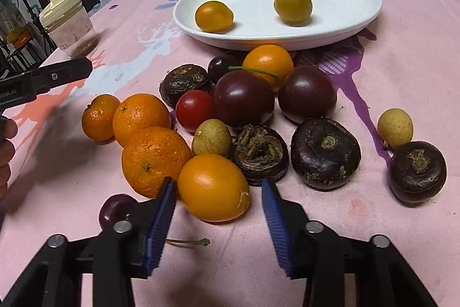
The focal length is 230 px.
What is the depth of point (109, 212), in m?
0.12
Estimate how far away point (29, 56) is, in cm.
210.4
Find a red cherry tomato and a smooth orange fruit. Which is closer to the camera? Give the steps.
Red cherry tomato: at (195, 106), depth ≈ 15.5 cm
Smooth orange fruit: at (212, 187), depth ≈ 10.9 cm
Depths: 10.9 < 15.5
Closer to the camera: smooth orange fruit
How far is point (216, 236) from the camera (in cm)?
11.8
